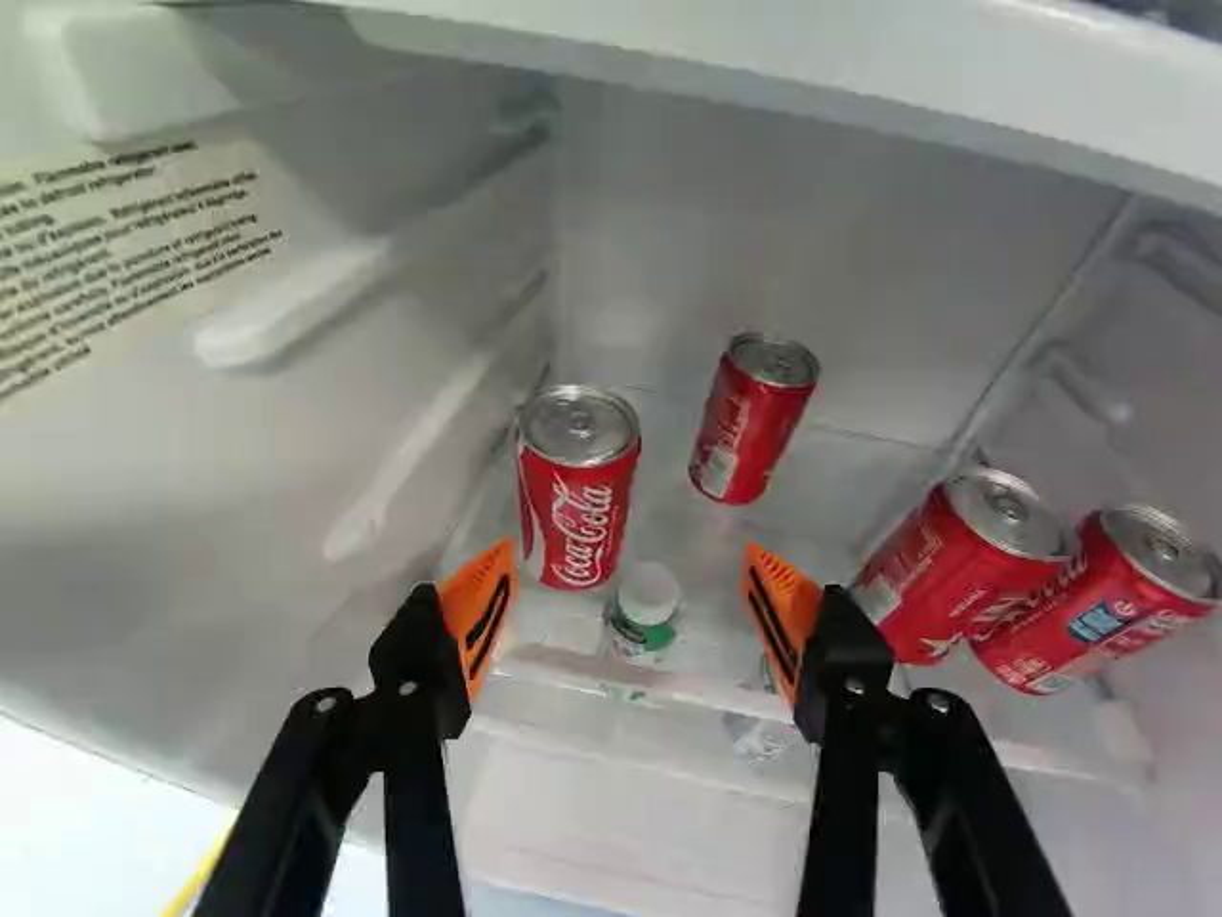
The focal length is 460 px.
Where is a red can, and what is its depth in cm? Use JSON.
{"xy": [579, 501], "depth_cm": 20.2}
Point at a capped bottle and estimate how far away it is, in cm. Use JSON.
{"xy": [646, 608], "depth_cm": 29.8}
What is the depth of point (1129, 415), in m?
0.267
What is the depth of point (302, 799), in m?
0.092
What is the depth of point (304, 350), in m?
0.137
